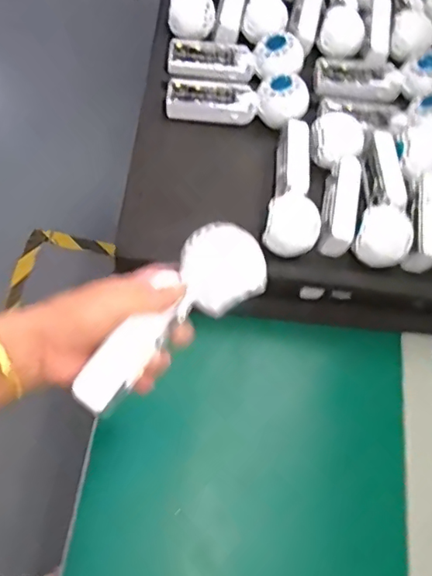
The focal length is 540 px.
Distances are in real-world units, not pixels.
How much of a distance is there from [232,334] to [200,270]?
0.248 metres

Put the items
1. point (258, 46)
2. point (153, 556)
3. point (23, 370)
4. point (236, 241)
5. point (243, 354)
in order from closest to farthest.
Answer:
point (23, 370) < point (236, 241) < point (153, 556) < point (243, 354) < point (258, 46)

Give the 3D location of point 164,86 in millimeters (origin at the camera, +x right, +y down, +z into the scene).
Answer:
(-67, -257, 701)

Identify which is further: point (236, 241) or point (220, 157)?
point (220, 157)

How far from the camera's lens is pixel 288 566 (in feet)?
1.811

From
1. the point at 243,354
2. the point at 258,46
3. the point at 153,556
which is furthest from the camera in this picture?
the point at 258,46

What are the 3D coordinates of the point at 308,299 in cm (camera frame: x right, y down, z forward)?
(11.3, 1.4, 67.0)

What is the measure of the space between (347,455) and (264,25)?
0.555 m

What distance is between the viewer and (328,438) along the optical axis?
24.02 inches

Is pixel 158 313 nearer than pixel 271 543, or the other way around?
pixel 158 313

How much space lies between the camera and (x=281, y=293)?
65.7 cm

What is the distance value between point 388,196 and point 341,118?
0.120 metres

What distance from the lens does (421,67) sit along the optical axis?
72.2 cm

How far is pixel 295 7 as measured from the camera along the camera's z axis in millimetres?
778

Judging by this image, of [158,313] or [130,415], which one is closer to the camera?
[158,313]

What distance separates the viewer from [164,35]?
741mm

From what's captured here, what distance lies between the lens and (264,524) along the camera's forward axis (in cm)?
57.3

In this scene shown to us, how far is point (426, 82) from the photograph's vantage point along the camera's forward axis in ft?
2.342

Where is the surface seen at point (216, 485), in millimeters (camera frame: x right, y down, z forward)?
(0, 216, 588)

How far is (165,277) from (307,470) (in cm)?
33.1

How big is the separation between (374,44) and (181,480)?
615 millimetres

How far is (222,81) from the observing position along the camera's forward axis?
71.6cm

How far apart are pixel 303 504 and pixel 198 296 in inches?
12.17
